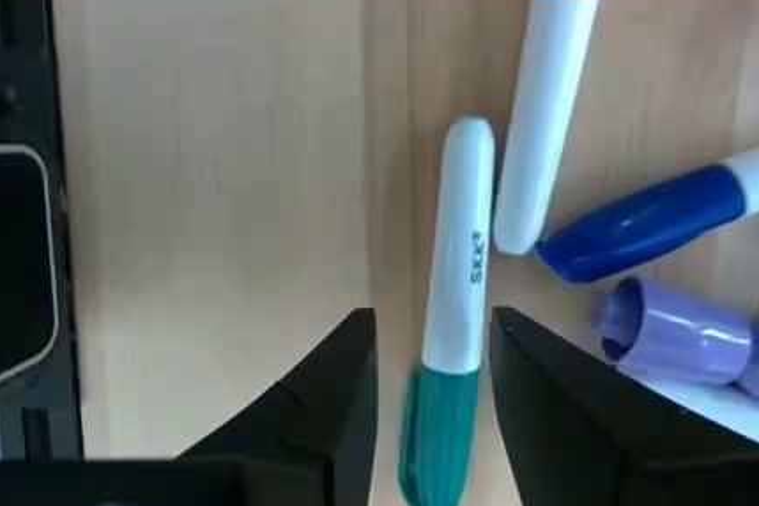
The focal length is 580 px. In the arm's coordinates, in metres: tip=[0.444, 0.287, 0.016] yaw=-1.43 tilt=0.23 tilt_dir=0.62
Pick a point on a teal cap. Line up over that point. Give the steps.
Teal cap: pixel (441, 439)
Going straight down, the gripper lands at: (446, 332)
Gap right in the image ~ -0.001 m
Gap up in the image ~ -0.023 m
Image right, in the arm's axes = (cos(yaw), sin(yaw)) = (cos(-1.43), sin(-1.43)) = (0.140, -0.990)
Image up, in the arm's axes = (-sin(yaw), cos(yaw)) = (0.990, 0.140)
Move = gap right * image right + gap up * image up = -0.001 * (0.140, -0.990) + (-0.023) * (0.990, 0.140) = (-0.023, -0.002) m
Goal = tip + move = (0.444, 0.287) + (-0.023, -0.002) = (0.421, 0.285) m
Distance to move = sqrt((-0.023)**2 + (-0.002)**2) = 0.023 m
Lined up before the move (within 0.02 m)? 0.023 >= 0.02, so no
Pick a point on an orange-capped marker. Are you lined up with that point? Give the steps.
Orange-capped marker: pixel (544, 87)
Going straight down, the gripper lands at: (446, 332)
Gap right in the image ~ 0.017 m
Gap up in the image ~ 0.048 m
Image right, in the arm's axes = (cos(yaw), sin(yaw)) = (cos(-1.43), sin(-1.43)) = (0.140, -0.990)
Image up, in the arm's axes = (-sin(yaw), cos(yaw)) = (0.990, 0.140)
Move = gap right * image right + gap up * image up = 0.017 * (0.140, -0.990) + 0.048 * (0.990, 0.140) = (0.050, -0.010) m
Goal = tip + move = (0.444, 0.287) + (0.050, -0.010) = (0.494, 0.277) m
Distance to move = sqrt(0.050**2 + (-0.010)**2) = 0.051 m
Lined up (within 0.02 m)? 0.051 >= 0.02, so no
